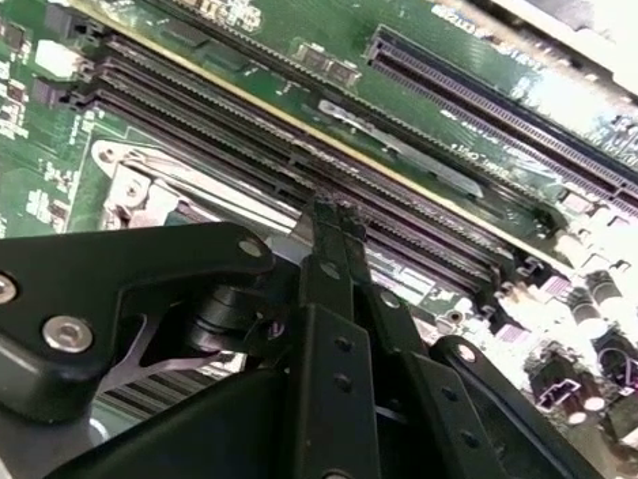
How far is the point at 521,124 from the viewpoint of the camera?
139 mm

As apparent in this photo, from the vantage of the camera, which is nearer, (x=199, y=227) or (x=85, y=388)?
(x=85, y=388)

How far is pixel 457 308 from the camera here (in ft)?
0.598

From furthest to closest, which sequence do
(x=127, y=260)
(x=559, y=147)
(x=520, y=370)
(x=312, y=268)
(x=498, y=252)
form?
1. (x=520, y=370)
2. (x=498, y=252)
3. (x=559, y=147)
4. (x=312, y=268)
5. (x=127, y=260)

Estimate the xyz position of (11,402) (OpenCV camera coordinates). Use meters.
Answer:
(-0.040, 0.021, 0.066)

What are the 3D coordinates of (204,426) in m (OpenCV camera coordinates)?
(-0.015, 0.025, 0.069)

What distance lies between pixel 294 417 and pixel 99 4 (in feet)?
0.353

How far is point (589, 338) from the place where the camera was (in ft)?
0.565

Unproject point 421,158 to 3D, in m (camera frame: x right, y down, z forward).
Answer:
(0.026, -0.021, 0.141)

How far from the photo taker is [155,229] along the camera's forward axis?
99 mm

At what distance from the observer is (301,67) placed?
0.150m

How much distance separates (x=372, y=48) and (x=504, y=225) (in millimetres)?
54

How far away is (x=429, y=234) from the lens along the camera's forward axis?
0.543 feet

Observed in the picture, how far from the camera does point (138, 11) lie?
0.430 feet

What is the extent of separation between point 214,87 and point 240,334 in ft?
0.247

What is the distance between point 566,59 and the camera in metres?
0.078

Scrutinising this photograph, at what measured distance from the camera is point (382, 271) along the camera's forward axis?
0.584 ft

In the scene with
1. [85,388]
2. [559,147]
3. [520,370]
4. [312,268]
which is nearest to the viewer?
[85,388]

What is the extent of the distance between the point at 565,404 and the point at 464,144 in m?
0.100

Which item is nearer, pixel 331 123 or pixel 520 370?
pixel 331 123

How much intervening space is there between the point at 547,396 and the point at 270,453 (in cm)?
14.3
